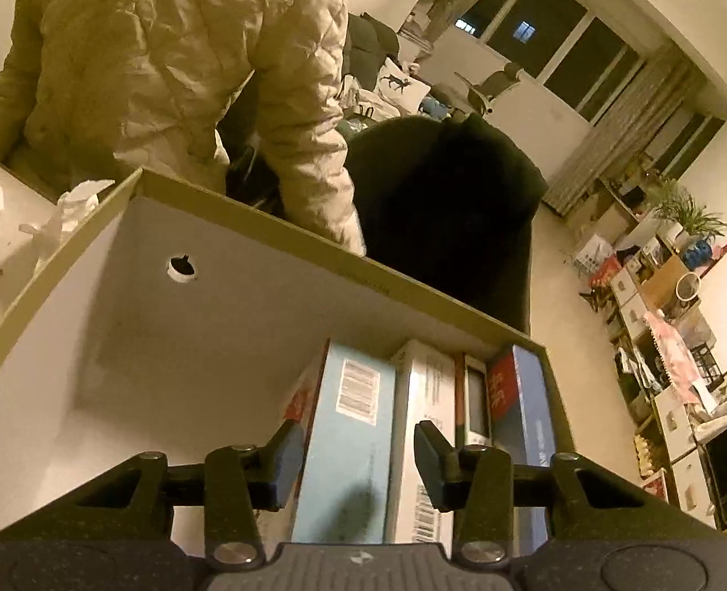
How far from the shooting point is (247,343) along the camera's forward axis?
0.769 feet

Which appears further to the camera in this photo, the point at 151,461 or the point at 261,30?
the point at 261,30

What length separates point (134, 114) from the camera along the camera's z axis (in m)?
0.364

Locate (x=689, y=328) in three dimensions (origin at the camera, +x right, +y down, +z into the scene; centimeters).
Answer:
(218.6, 17.0, 220.0)

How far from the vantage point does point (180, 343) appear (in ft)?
0.780

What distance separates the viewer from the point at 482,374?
8.94 inches

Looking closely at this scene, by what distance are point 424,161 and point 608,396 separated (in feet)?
7.010

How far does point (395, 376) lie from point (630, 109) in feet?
15.564

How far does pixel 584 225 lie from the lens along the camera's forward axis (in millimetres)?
3850

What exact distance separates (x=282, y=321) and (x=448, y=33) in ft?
14.476

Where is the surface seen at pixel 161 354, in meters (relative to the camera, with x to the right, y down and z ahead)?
(-0.122, 0.034, 0.233)

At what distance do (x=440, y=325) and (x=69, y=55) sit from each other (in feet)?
1.522

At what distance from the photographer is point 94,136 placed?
14.72 inches

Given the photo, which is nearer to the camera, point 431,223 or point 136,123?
point 136,123

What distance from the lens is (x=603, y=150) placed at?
3767mm

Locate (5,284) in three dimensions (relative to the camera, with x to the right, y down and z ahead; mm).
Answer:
(-236, -13, 204)

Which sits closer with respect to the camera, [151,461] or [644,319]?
[151,461]

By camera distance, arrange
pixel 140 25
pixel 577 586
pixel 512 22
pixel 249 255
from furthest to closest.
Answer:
pixel 512 22 → pixel 140 25 → pixel 249 255 → pixel 577 586

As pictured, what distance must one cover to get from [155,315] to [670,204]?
3570mm

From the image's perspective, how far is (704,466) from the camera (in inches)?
54.09

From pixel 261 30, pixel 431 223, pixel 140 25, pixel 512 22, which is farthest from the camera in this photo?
pixel 512 22

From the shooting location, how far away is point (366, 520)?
0.143 metres

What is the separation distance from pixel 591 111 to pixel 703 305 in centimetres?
255.7
